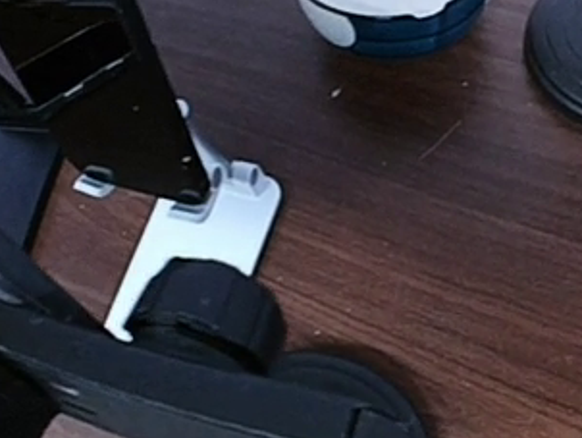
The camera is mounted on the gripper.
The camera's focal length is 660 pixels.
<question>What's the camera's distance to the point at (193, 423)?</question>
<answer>3.6 inches.</answer>
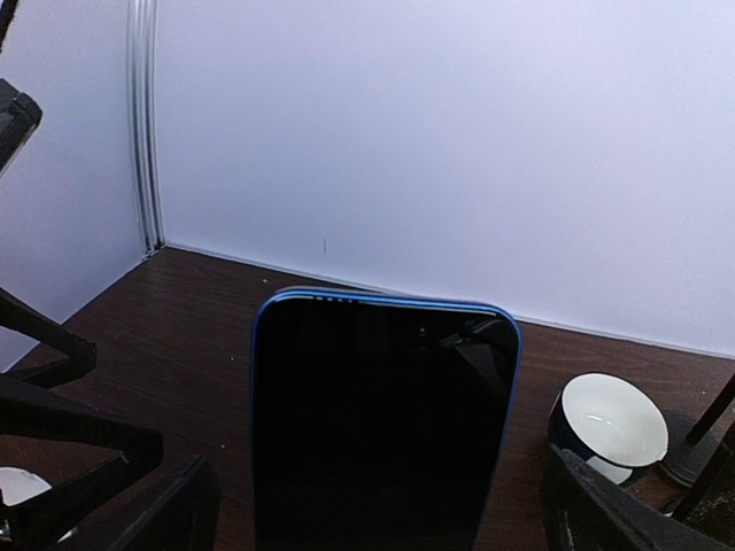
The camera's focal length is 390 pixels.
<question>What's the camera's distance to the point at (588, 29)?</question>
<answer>14.1 inches.</answer>
